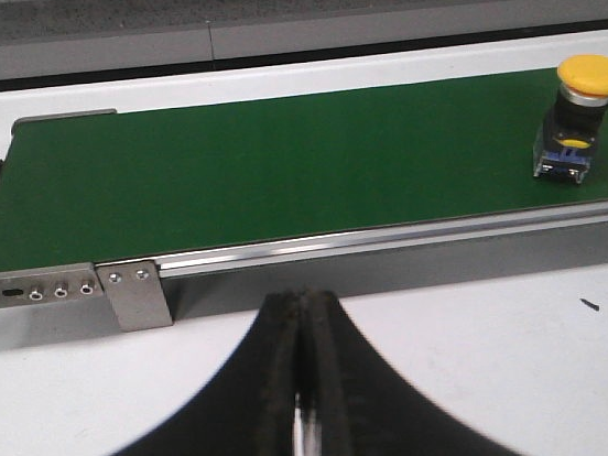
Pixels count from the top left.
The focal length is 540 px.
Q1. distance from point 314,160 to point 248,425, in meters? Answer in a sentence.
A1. The direct distance between point 314,160 and point 248,425 works out to 0.317 m.

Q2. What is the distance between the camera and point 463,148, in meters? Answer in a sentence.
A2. From the viewpoint of this photo, point 463,148 is 0.382 m away.

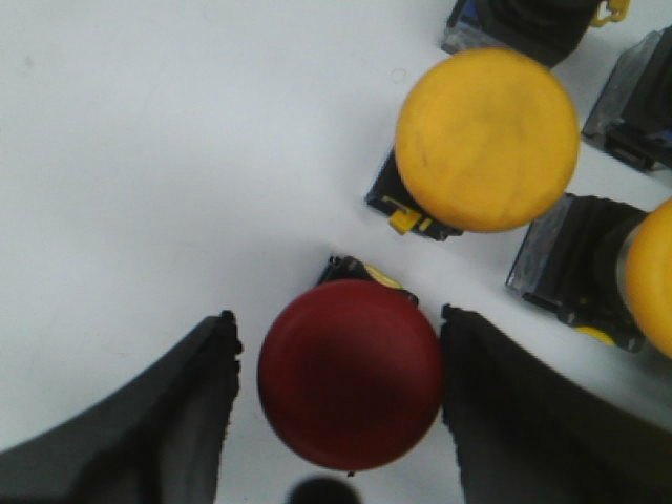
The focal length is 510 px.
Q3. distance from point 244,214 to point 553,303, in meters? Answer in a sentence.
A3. The direct distance between point 244,214 and point 553,303 works out to 0.103 m.

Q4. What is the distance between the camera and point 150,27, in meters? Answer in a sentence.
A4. From the viewpoint of this photo, point 150,27 is 0.180 m away.

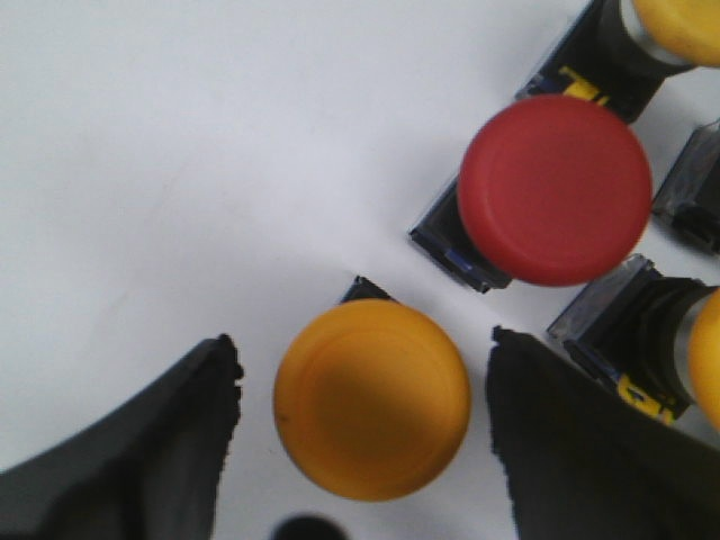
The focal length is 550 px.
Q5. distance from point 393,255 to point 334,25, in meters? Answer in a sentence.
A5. The direct distance between point 393,255 and point 334,25 works out to 0.080 m.

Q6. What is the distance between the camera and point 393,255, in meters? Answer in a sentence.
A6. From the viewpoint of this photo, point 393,255 is 0.183 m away.

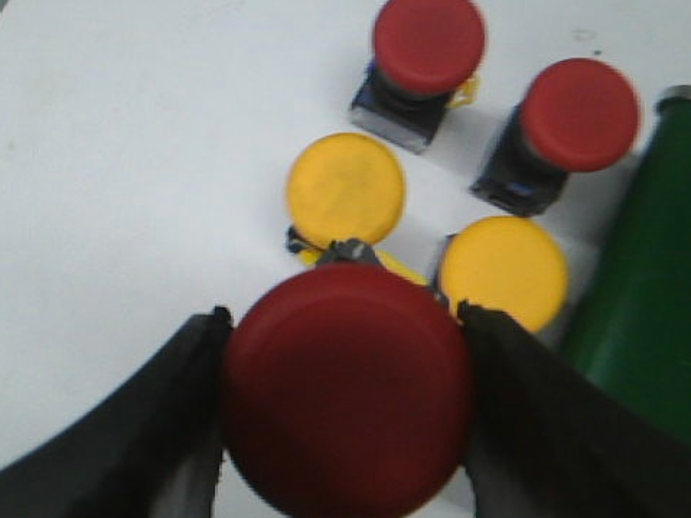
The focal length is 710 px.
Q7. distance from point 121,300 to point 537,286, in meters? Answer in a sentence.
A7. The direct distance between point 121,300 and point 537,286 works out to 0.163 m.

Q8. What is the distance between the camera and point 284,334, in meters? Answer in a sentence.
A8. From the viewpoint of this photo, point 284,334 is 0.108 m away.

